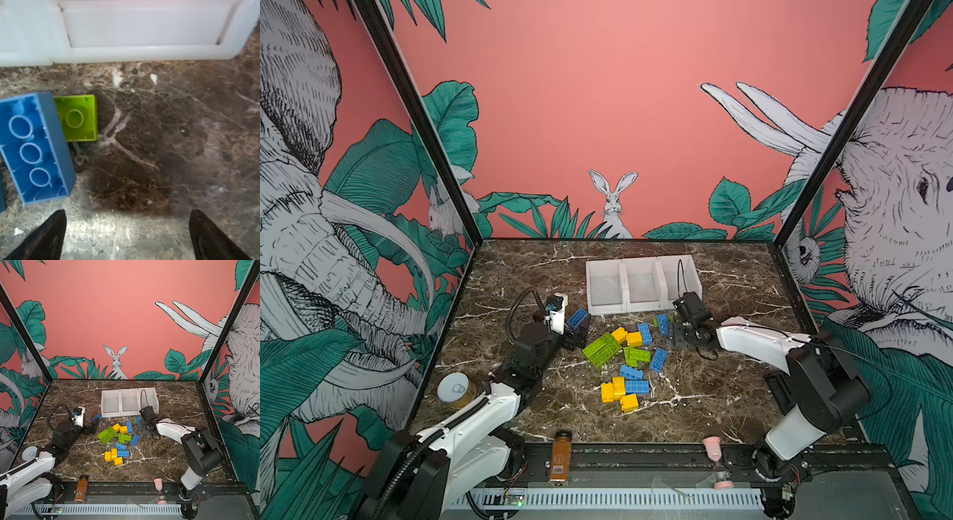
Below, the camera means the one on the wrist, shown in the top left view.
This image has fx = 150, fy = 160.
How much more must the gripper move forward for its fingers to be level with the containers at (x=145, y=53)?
It's 42 mm.

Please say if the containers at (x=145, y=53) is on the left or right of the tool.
Right, that's it.

